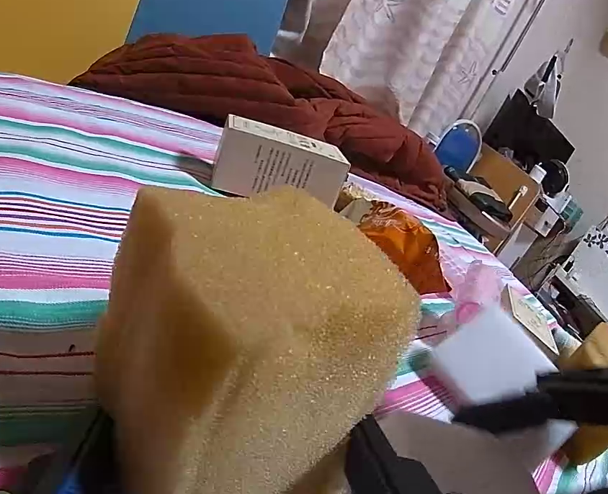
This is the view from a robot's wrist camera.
From pixel (280,112), how far is pixel (457,165), in centimetres? Just the number.
180.3

Can you estimate how far pixel (53,87) is from pixel (350,408), in centimetres? Just the number.
38.1

Range to pixel (350,408), in centimetres? Just the number.
9.0

Depth-wise, which is further back, pixel (415,52) or pixel (53,87)?
pixel (415,52)

depth of pixel (457,165)
[centimetres] Just the number.
208.8

Which one is less deep in the scene, pixel (184,403) or pixel (313,250)?
pixel (184,403)

Estimate the camera's range to pixel (280,112). [centimetres] Just the number.
48.7

